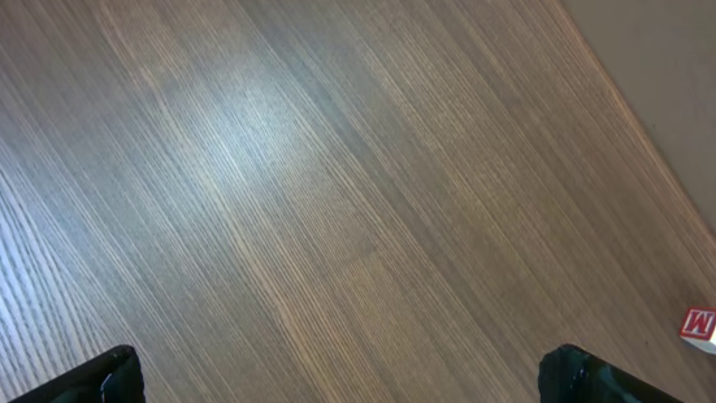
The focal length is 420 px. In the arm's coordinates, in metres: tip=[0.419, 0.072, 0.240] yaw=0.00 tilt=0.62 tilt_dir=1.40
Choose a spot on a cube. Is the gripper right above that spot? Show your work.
Cube: at (714, 329)
Going straight down, the gripper lands at: (307, 307)
Offset right in the image ≈ 0.337 m
Offset up in the image ≈ -0.015 m
Image right, in the arm's axes = (cos(yaw), sin(yaw)) = (cos(0.00), sin(0.00)) = (1.000, 0.000)
Image up, in the arm's axes = (-sin(yaw), cos(yaw)) = (0.000, 1.000)
Move = offset right * image right + offset up * image up = 0.337 * (1.000, 0.000) + (-0.015) * (0.000, 1.000) = (0.337, -0.015) m
Target = tip + move = (0.419, 0.072) + (0.337, -0.015) = (0.756, 0.057) m
Distance to move = sqrt(0.337^2 + (-0.015)^2) = 0.337 m
Lined up (within 0.02 m)? 0.337 >= 0.02, so no
